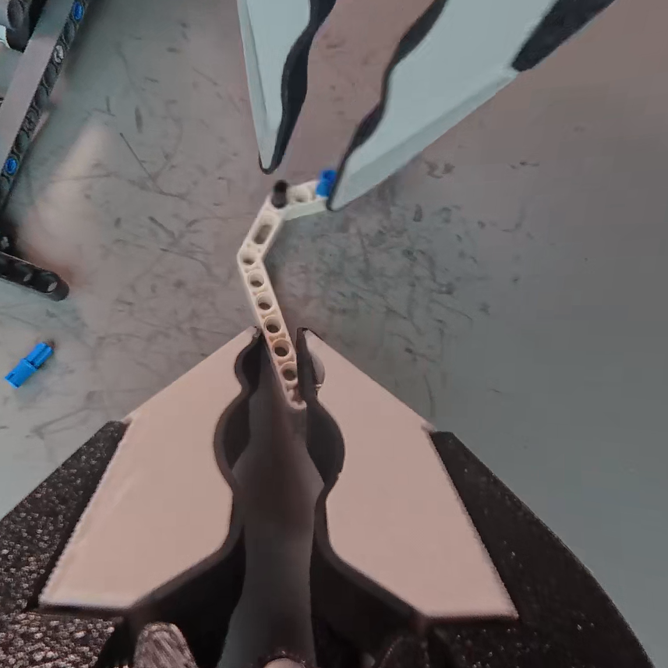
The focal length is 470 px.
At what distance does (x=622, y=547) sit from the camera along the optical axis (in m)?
0.159

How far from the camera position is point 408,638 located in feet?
0.189

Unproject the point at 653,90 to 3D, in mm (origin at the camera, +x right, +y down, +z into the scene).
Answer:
(123, -94, 218)

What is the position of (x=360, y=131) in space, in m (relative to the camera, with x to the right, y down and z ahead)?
(0.005, -0.054, 0.139)

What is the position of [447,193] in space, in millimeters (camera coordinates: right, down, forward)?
(38, -49, 185)

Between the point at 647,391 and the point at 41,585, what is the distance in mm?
192

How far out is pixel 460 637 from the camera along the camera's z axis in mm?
59

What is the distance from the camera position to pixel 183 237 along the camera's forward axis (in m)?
0.158

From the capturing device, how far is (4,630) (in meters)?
0.051

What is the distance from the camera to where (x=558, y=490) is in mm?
161

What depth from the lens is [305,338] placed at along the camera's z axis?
129mm

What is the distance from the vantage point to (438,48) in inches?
4.46

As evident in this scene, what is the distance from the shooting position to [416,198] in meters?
0.181
